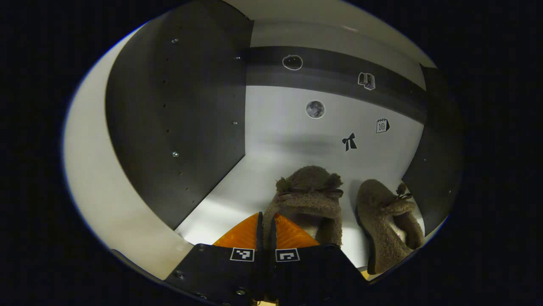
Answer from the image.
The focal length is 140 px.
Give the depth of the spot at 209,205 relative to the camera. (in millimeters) Close to 209 millimeters.
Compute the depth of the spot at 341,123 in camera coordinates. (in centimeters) It's about 29.2 centimeters away.
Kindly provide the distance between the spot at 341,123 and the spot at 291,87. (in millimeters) About 155 millimeters, straight-line.
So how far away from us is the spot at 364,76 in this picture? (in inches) About 8.3 inches from the camera.
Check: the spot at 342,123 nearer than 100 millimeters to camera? no
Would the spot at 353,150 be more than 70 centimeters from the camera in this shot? no
